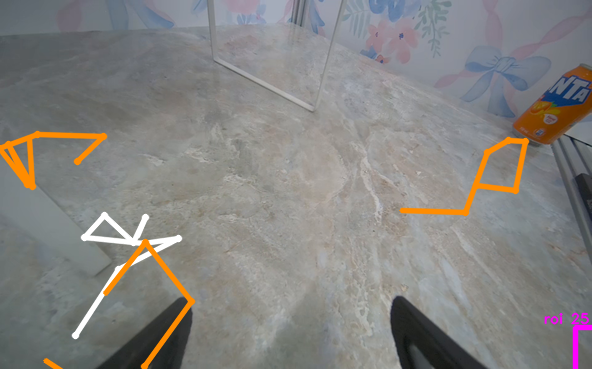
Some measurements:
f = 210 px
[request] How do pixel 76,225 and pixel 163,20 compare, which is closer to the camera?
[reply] pixel 76,225
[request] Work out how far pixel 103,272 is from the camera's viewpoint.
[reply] roughly 127 mm
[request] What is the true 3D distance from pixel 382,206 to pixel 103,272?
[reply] roughly 228 mm
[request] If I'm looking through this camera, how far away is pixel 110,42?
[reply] roughly 327 mm
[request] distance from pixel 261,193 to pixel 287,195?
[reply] roughly 24 mm
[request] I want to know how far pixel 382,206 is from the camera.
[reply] roughly 213 mm
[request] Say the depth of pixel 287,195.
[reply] roughly 198 mm
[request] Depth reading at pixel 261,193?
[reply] roughly 193 mm
